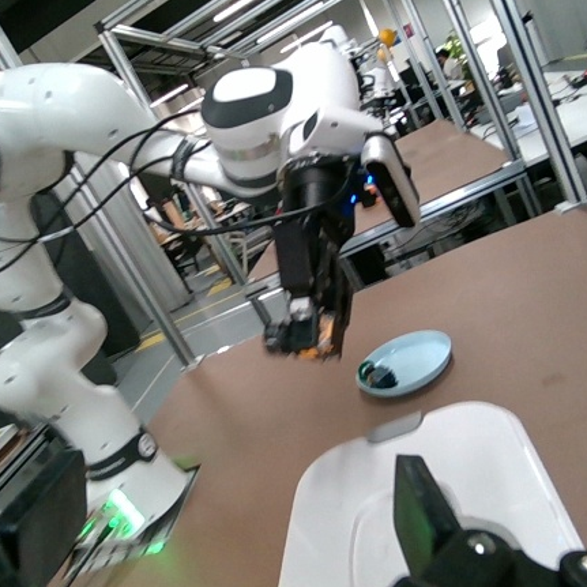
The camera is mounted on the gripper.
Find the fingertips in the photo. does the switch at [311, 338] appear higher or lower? Higher
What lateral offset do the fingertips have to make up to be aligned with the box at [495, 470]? 196 millimetres right
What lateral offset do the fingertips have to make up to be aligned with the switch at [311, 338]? 44 millimetres right
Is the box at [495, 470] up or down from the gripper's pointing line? Down
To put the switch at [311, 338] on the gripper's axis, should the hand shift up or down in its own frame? Down
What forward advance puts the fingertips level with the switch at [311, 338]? About 346 millimetres
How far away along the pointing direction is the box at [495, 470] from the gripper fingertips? About 265 millimetres
